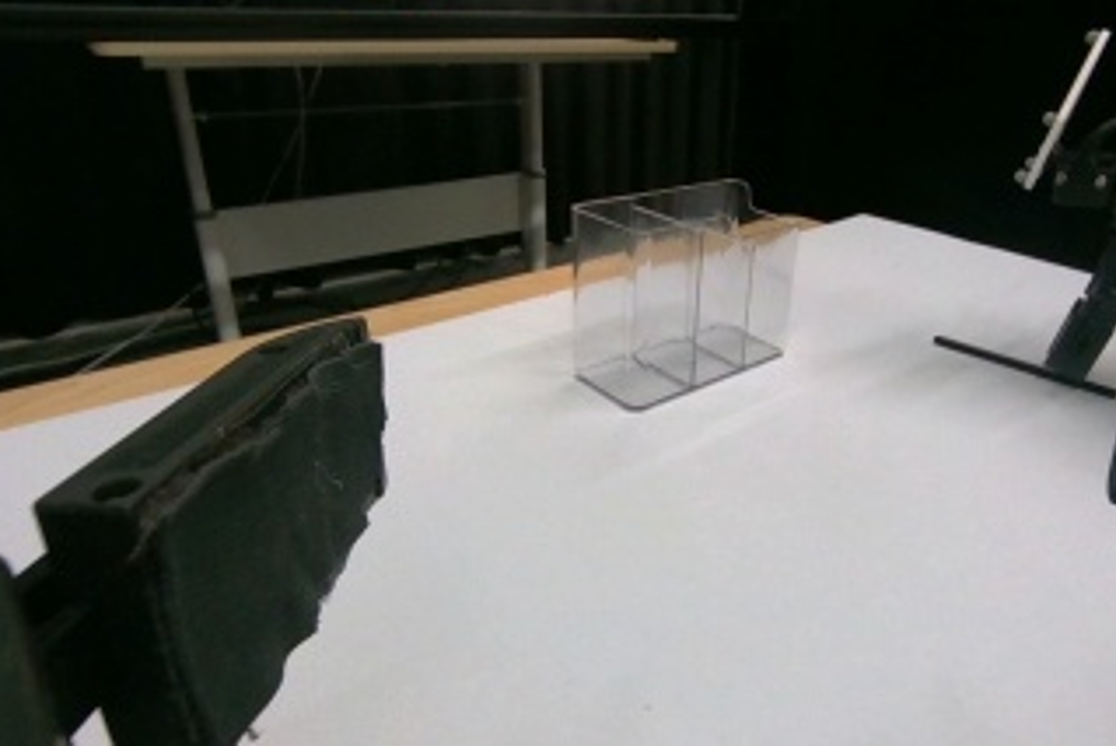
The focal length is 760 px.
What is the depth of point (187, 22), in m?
1.001
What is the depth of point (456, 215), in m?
1.899
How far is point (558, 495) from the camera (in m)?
0.341
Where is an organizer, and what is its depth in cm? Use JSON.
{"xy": [683, 264], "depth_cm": 40.0}
